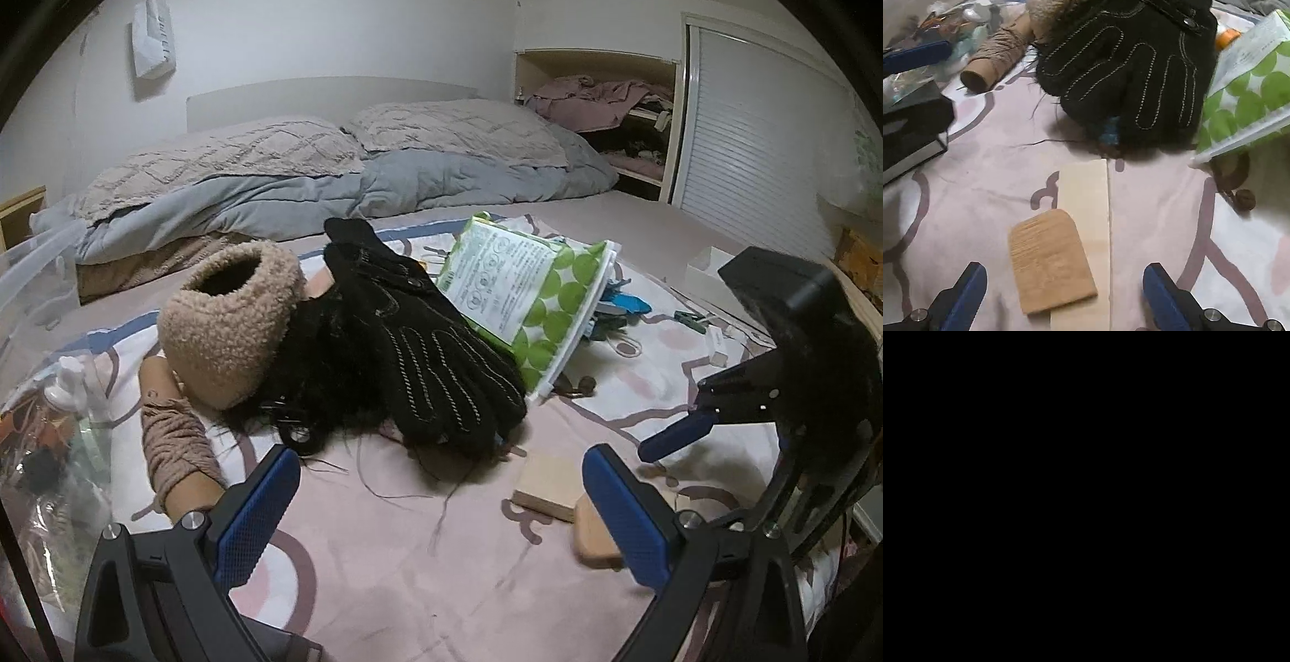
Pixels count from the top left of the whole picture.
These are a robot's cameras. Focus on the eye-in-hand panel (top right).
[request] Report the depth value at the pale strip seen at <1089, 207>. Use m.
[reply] around 0.151 m
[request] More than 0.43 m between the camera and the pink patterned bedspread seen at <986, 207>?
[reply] no
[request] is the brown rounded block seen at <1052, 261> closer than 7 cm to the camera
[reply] no
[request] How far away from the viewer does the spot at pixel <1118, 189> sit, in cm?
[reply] around 16.9 cm
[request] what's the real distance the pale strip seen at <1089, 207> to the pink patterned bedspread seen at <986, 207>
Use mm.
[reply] around 83 mm
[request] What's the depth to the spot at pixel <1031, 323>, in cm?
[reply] around 11.9 cm
